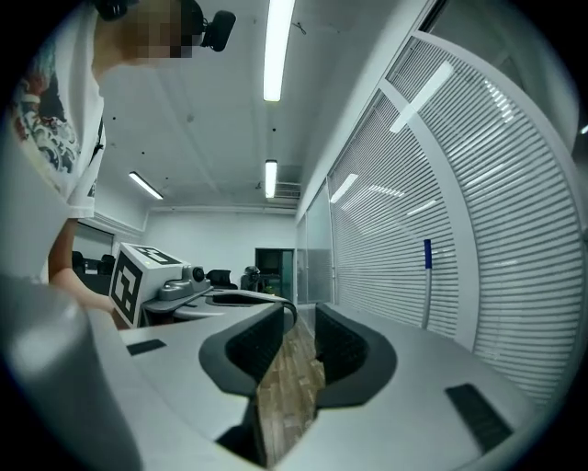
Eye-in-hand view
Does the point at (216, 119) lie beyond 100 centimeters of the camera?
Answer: Yes.
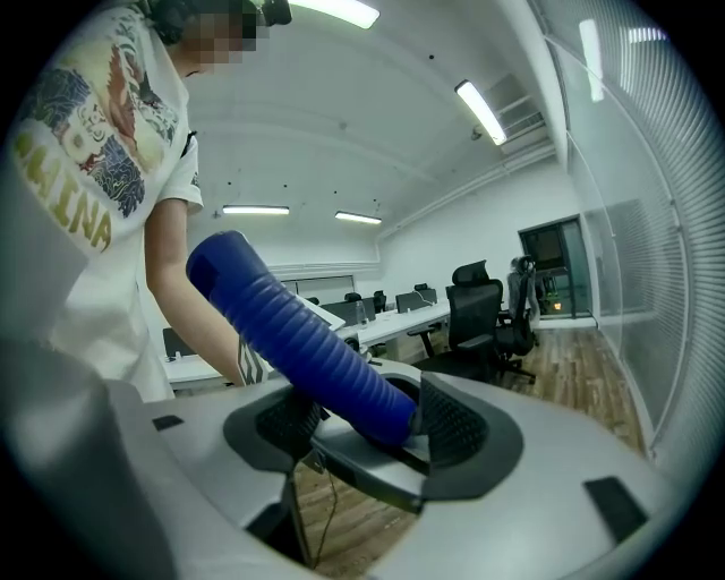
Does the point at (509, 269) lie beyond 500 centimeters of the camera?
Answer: No.
